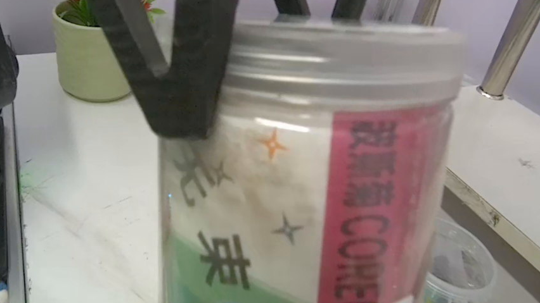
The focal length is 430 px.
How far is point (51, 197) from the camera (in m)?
0.386
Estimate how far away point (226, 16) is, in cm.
8.4
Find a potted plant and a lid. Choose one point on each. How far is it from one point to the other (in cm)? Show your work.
Potted plant: pixel (87, 68), depth ≈ 48.7 cm
Lid: pixel (299, 57), depth ≈ 8.6 cm
Gap in the image plane ≈ 17.3 cm
Depth gap = 48.7 - 8.6 = 40.1 cm
Total distance = √(gap in the image plane² + depth gap²) = √(17.3² + 40.1²) = 43.7 cm
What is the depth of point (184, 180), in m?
0.109
